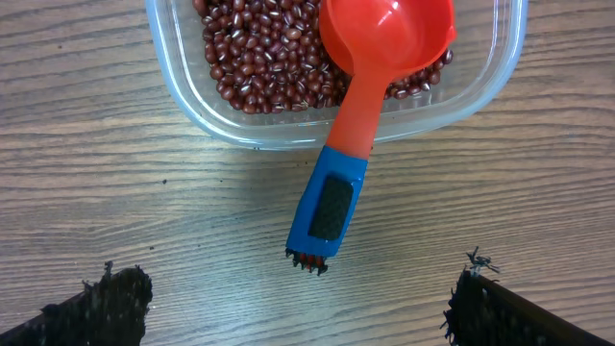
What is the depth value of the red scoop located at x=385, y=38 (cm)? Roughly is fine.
14 centimetres.

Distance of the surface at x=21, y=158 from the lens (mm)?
202 millimetres.

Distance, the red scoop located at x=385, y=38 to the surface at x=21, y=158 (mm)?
235 millimetres.

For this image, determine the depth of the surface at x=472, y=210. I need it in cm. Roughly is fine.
24 centimetres.

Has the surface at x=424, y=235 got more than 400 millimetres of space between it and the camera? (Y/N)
N.

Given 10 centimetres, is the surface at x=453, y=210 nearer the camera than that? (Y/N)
N.

